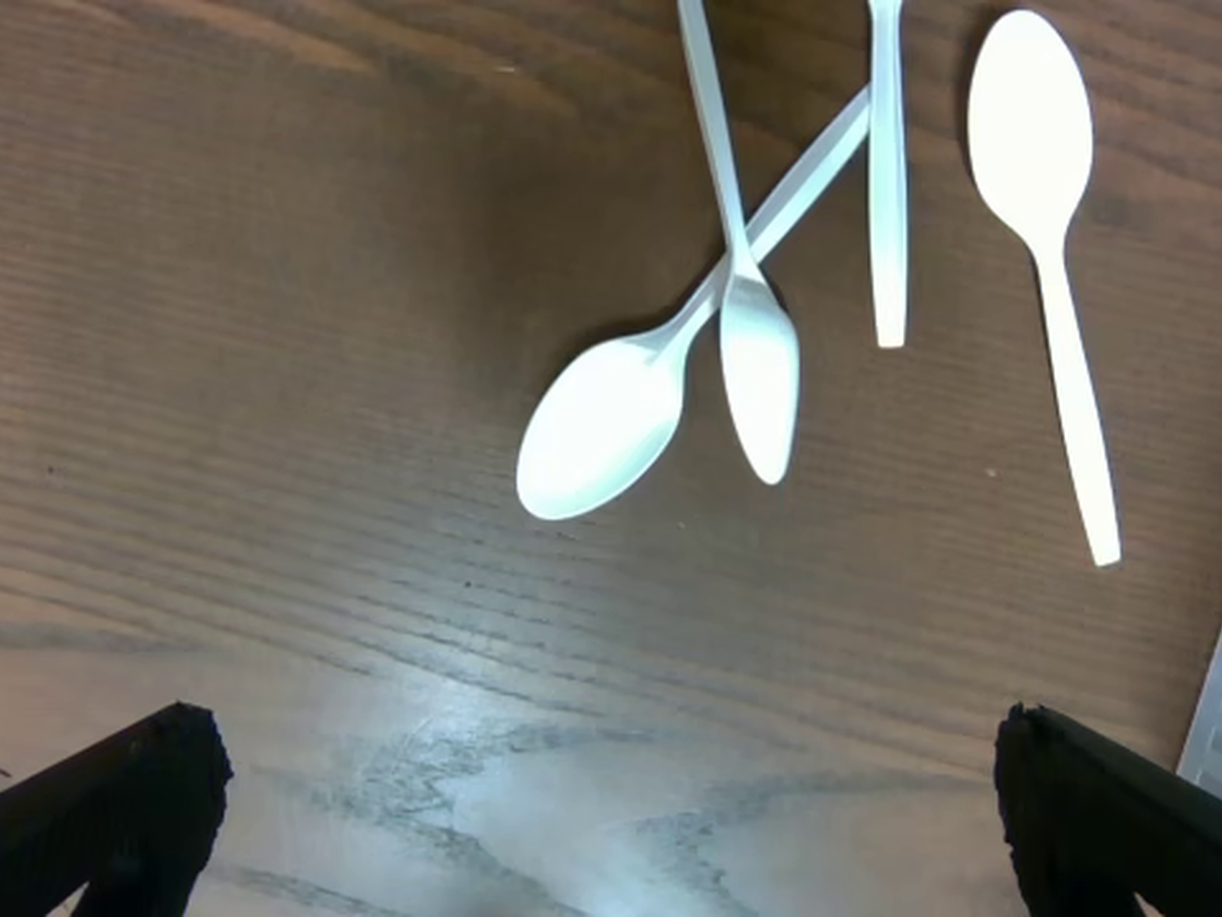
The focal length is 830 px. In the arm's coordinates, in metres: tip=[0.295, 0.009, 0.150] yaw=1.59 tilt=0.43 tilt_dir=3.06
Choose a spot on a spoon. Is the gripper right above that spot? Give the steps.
Spoon: at (1029, 92)
Going straight down, the gripper lands at: (573, 552)
Offset right in the picture ≈ 0.133 m
Offset up in the picture ≈ 0.139 m
Picture right, in the arm's axes = (cos(yaw), sin(yaw)) = (cos(1.59), sin(1.59)) = (-0.019, 1.000)
Picture up, in the arm's axes = (-sin(yaw), cos(yaw)) = (-1.000, -0.019)
Move = offset right × picture right + offset up × picture up = 0.133 × (-0.019, 1.000) + 0.139 × (-1.000, -0.019) = (-0.142, 0.130) m
Target = tip + move = (0.295, 0.009) + (-0.142, 0.130) = (0.153, 0.139) m
Distance to move = √((-0.142)² + 0.130²) = 0.193 m
Lined up (within 0.02 m)? 0.193 ≥ 0.02, so no
